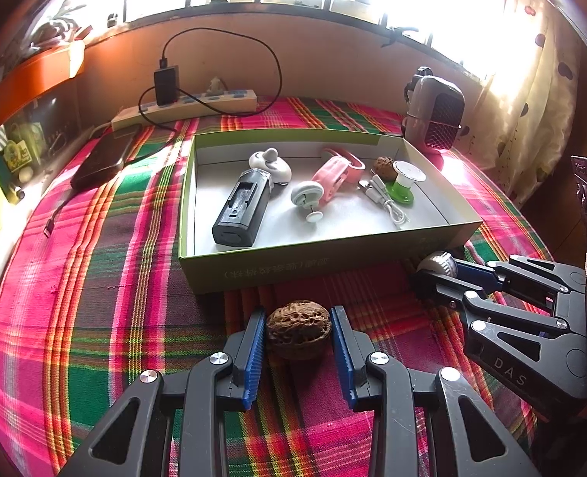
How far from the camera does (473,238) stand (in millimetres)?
202

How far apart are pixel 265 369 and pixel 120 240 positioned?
14.5cm

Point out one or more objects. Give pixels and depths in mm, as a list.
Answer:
- brown walnut (298, 325): 99 mm
- power strip (189, 106): 313 mm
- green stand (403, 181): 205 mm
- jar (436, 262): 136 mm
- green box (317, 256): 131 mm

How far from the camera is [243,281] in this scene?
5.18 inches

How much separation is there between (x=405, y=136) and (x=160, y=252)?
370 mm

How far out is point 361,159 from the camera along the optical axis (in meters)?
0.26

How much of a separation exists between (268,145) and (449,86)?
300mm

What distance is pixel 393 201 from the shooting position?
218mm

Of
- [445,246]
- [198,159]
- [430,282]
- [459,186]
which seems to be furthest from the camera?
[459,186]

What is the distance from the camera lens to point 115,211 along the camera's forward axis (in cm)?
17.0

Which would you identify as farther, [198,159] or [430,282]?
[198,159]

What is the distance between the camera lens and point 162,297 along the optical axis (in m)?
0.13

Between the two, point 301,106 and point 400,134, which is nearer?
point 400,134

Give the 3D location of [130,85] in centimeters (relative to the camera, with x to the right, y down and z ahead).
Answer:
(-33.8, -32.4, 32.9)

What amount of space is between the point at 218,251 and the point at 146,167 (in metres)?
0.16

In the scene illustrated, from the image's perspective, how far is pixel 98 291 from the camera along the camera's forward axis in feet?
0.39

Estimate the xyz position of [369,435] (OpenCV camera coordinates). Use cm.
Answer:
(3.9, 10.0, 8.6)

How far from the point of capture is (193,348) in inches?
4.30
